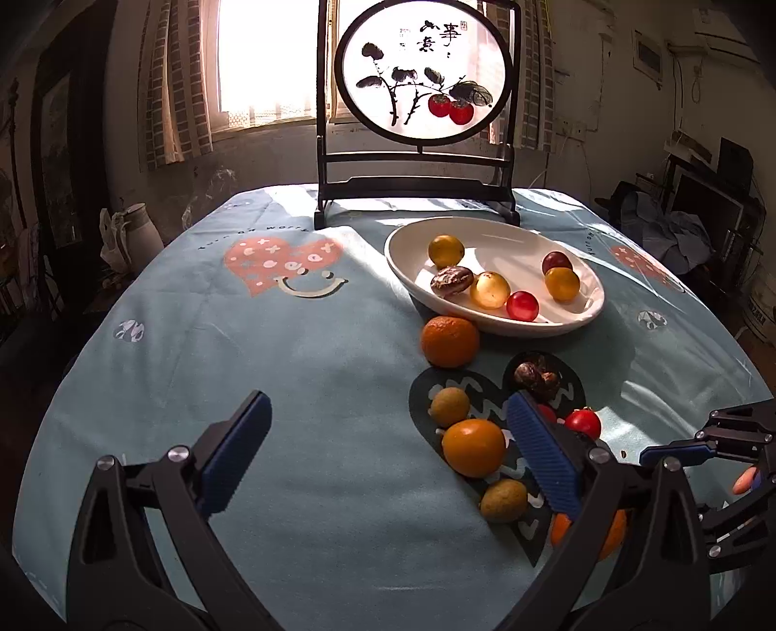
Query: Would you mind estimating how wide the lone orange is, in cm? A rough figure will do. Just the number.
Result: 5
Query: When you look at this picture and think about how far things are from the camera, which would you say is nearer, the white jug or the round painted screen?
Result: round painted screen
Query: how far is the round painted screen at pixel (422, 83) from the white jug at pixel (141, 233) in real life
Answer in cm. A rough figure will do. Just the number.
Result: 87
